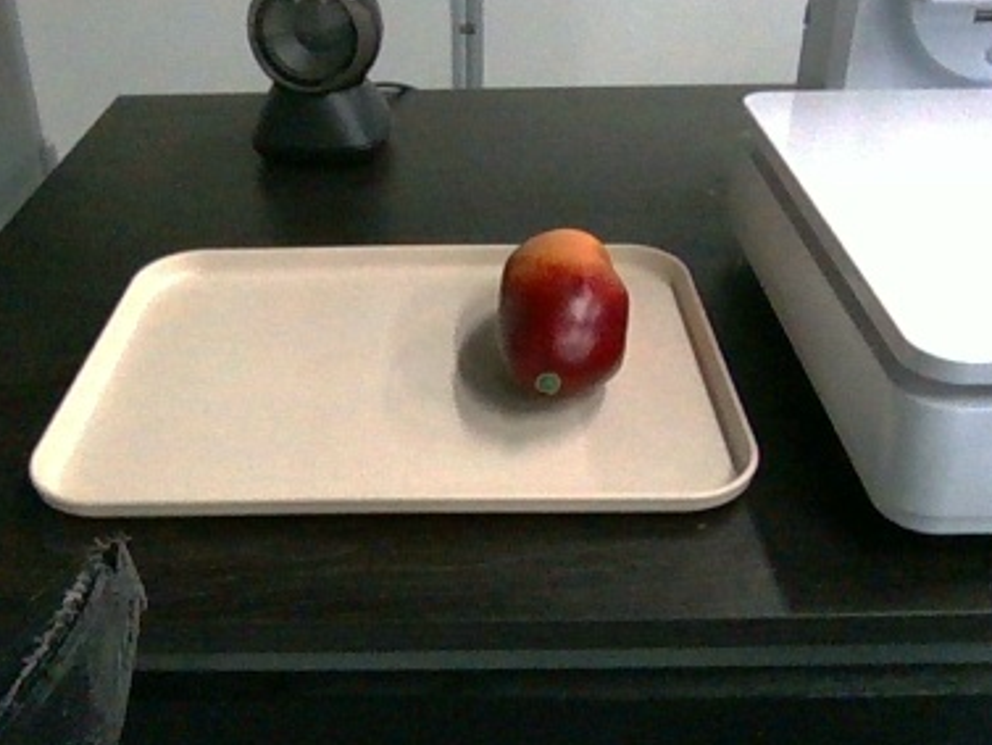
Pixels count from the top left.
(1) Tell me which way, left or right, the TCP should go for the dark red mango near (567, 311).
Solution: right
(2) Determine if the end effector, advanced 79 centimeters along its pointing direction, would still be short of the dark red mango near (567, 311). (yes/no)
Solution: no
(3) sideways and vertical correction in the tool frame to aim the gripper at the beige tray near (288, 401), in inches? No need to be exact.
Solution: 4 inches to the left, 8 inches down
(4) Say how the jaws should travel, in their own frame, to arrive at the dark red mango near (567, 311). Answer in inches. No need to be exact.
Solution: 1 inch to the right, 6 inches down, 13 inches forward
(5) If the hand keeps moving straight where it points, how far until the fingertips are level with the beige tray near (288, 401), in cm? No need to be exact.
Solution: 34 centimeters
